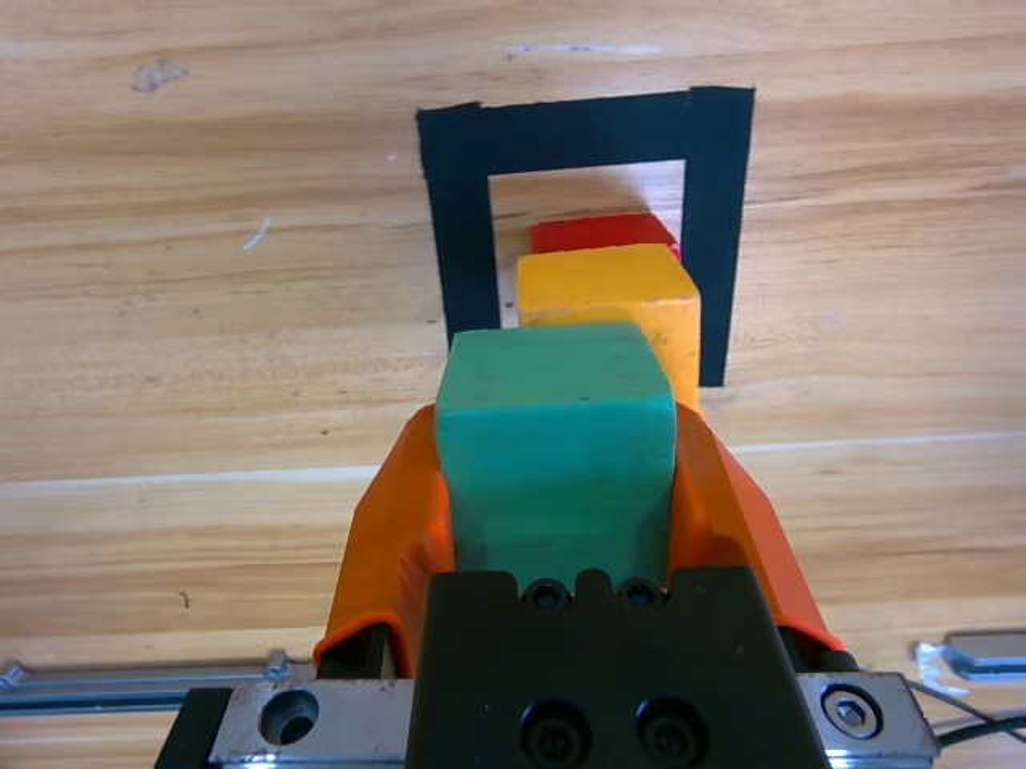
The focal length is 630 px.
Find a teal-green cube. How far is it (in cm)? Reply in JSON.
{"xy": [553, 415], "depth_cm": 10.6}
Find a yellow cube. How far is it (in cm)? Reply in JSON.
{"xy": [638, 284], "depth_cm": 14.9}
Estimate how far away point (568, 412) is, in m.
0.106
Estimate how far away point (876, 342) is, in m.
0.227
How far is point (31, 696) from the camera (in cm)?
30.7
